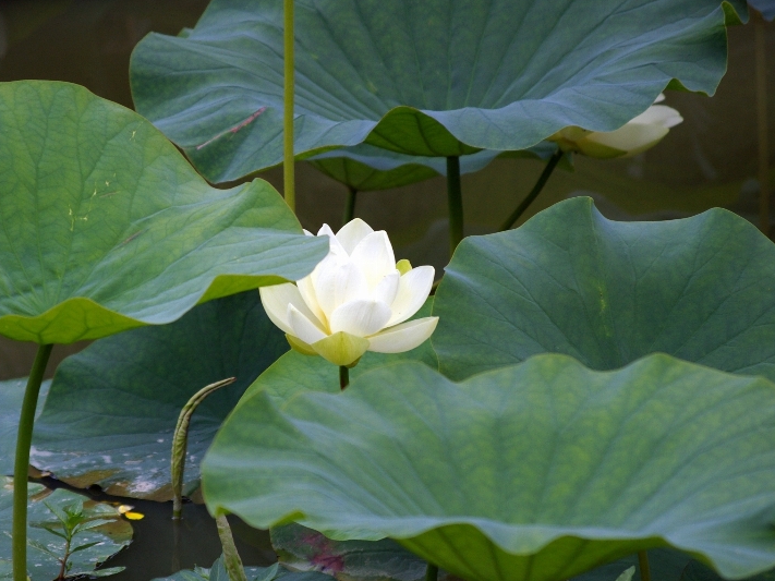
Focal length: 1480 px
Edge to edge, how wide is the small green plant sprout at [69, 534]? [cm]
around 7.9cm
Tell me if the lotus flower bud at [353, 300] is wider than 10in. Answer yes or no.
no
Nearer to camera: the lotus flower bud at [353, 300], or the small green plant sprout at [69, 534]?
the lotus flower bud
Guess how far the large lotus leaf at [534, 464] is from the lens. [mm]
around 1156mm
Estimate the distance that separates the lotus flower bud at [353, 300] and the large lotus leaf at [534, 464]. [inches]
around 10.4in
